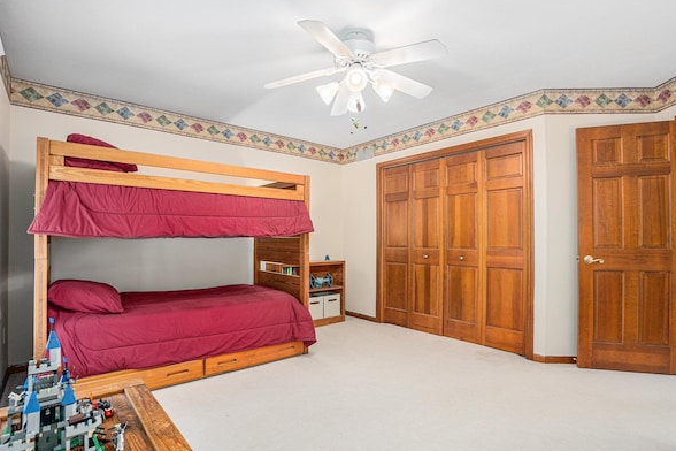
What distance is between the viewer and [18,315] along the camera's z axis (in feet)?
10.1

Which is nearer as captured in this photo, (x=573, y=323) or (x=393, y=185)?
(x=573, y=323)

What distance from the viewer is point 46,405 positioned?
3.43ft

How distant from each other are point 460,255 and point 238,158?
2.81 meters

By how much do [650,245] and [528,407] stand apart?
71.0 inches

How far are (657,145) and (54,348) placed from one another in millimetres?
4107

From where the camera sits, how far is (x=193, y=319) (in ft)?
9.24

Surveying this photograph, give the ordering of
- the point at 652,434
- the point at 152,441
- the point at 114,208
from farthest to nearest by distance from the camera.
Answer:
the point at 114,208 > the point at 652,434 > the point at 152,441

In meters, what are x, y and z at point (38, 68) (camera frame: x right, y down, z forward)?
(-2.36, -1.24, 2.94)

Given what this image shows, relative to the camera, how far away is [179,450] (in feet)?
3.65

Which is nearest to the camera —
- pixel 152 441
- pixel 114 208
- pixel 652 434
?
pixel 152 441

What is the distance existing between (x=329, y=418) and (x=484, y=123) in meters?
3.14

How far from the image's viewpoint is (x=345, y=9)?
86.0 inches

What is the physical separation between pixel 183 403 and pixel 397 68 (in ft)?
9.48

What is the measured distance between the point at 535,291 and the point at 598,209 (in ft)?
2.88

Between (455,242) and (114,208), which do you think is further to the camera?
(455,242)

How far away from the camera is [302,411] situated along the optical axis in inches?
91.4

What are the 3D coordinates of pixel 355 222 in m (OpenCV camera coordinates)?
(0.25, -0.04, 5.26)

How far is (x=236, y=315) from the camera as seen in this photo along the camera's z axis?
302cm

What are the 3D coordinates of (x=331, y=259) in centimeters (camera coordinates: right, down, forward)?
(-9, 49, 530)

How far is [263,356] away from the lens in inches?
125

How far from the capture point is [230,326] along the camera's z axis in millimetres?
2977

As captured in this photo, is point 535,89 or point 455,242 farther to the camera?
point 455,242
